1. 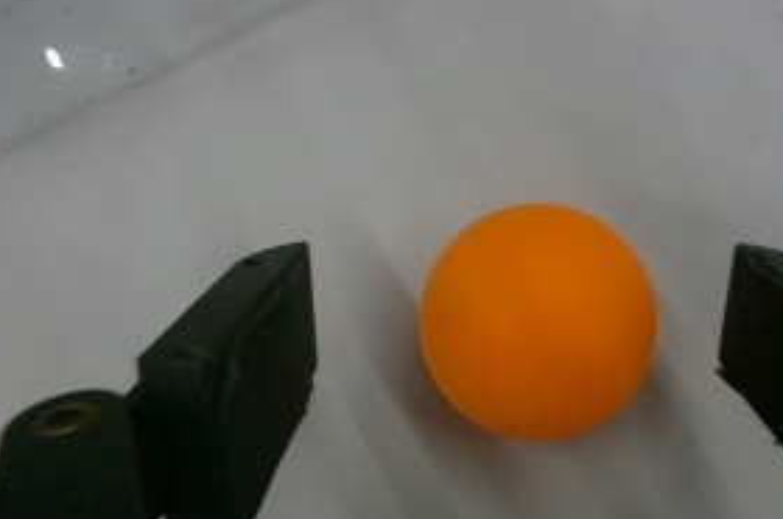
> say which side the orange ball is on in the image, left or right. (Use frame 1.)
Right.
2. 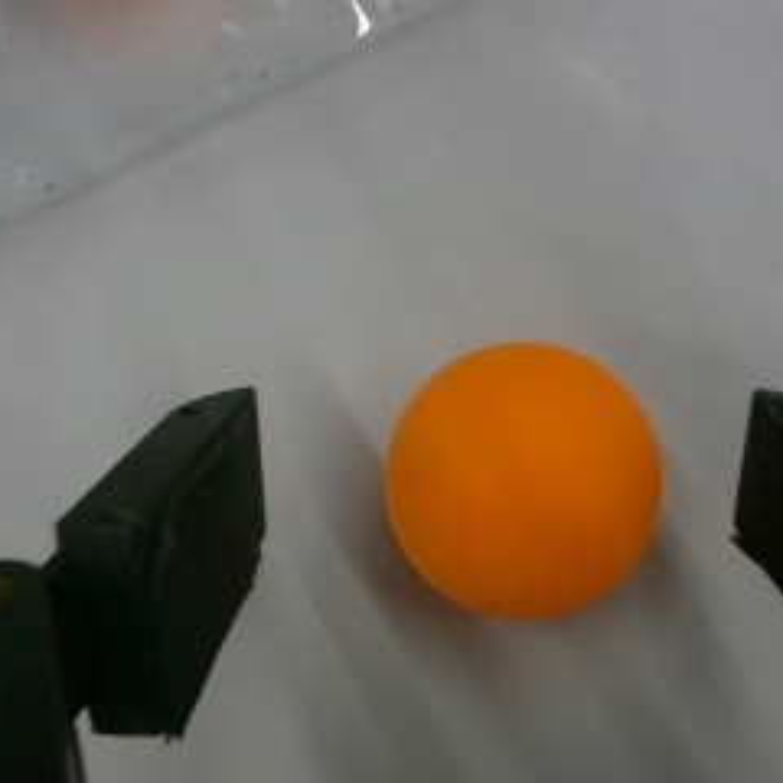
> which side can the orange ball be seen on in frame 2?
Right.
